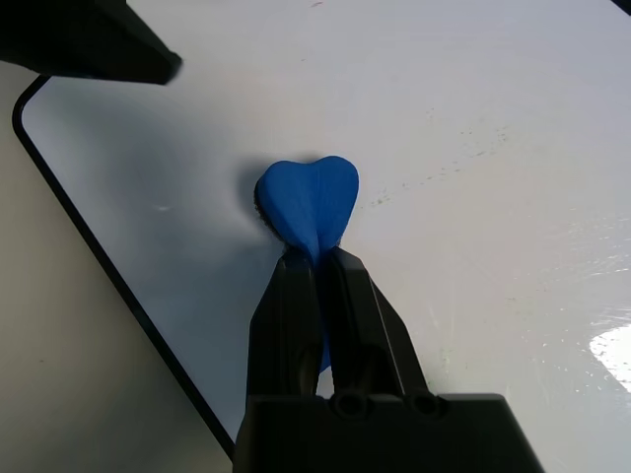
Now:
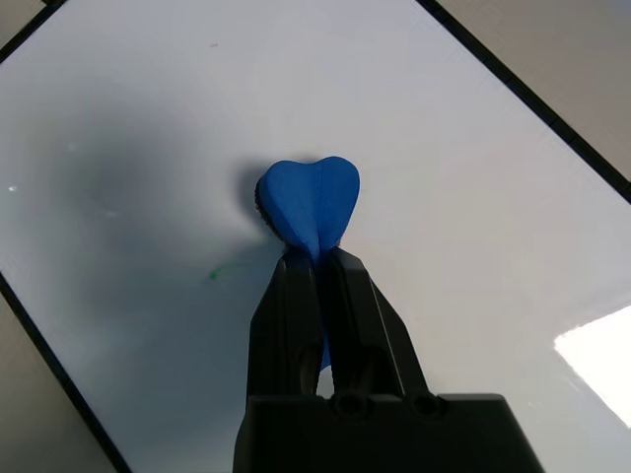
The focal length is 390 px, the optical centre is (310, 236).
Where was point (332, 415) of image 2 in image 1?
on the gripper
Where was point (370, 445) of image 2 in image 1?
on the gripper
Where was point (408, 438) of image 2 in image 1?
on the gripper
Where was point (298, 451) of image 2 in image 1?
on the gripper
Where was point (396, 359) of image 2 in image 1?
on the gripper
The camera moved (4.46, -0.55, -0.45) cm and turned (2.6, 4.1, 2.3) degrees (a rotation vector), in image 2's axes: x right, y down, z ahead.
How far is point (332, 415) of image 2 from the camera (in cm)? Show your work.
Match in image 1: it moves with the camera, so can't triangulate
Estimated depth ≈ 6.7 cm
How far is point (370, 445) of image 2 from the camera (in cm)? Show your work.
Match in image 1: it moves with the camera, so can't triangulate
Estimated depth ≈ 6.1 cm
